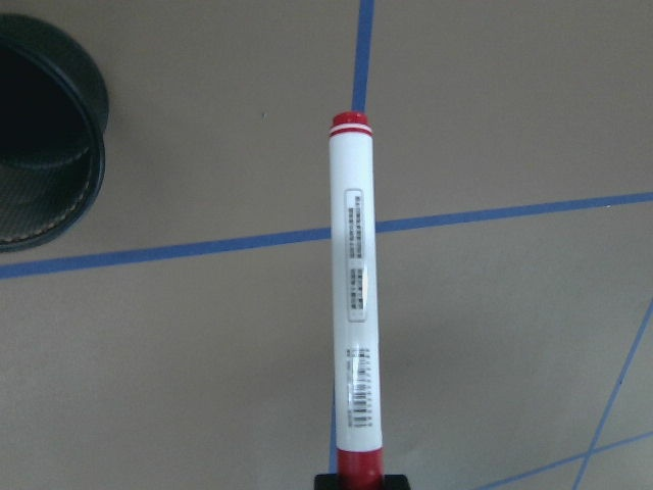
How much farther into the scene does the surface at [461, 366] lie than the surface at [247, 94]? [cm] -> 19.4 cm.
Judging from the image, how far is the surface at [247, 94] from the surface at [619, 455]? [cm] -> 76.7 cm.
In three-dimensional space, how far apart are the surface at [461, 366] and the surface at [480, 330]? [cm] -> 4.8 cm.
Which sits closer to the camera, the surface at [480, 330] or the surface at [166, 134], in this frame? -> The surface at [166, 134].
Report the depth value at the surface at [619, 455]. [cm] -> 71.7 cm.
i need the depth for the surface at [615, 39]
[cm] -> 38.1 cm.
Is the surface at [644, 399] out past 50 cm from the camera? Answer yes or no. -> Yes.
